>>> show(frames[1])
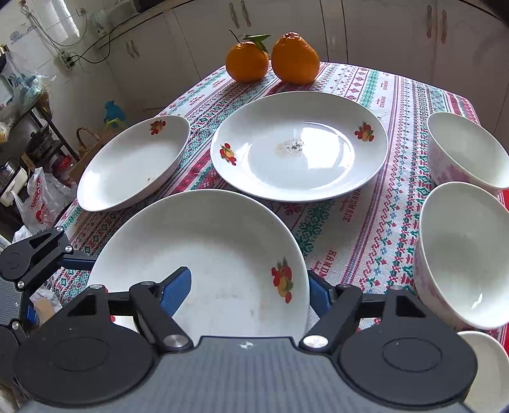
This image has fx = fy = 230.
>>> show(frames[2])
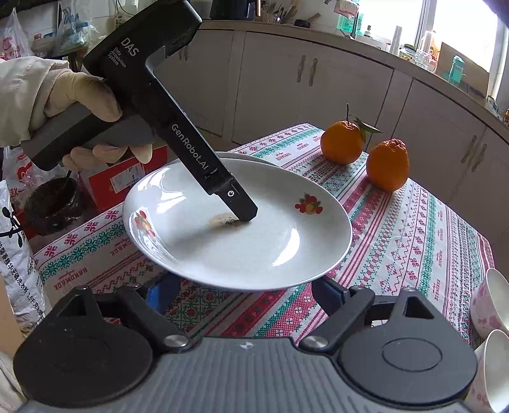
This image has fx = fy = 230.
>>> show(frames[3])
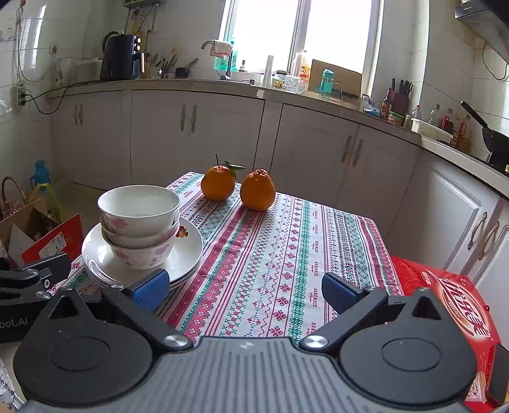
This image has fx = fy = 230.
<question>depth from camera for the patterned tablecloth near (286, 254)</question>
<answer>approx. 16.7 inches</answer>
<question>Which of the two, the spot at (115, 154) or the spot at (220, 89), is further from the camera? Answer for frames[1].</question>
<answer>the spot at (220, 89)</answer>
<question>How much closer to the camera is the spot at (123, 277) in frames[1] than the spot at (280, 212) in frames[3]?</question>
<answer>15.3 inches</answer>
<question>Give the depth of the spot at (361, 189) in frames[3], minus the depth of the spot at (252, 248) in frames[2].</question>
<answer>38.0 inches</answer>
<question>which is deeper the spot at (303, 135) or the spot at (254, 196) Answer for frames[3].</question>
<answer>the spot at (303, 135)</answer>
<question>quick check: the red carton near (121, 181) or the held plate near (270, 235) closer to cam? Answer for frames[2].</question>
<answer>the held plate</answer>
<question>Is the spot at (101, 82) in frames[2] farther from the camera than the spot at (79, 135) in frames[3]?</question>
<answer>nope</answer>
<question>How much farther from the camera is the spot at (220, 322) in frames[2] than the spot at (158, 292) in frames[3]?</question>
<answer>2.7 inches</answer>
